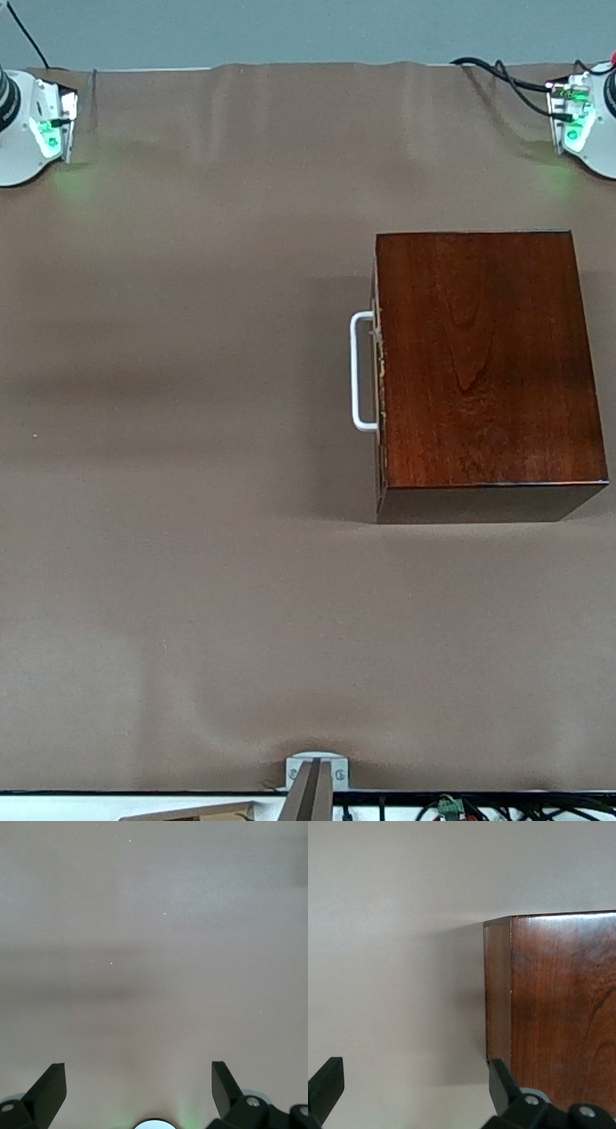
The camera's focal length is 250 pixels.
In camera coordinates, the box at (565, 1013) has a depth of 387 millimeters.
Compared with the jaws, the box at (565, 1013) is off to the right.
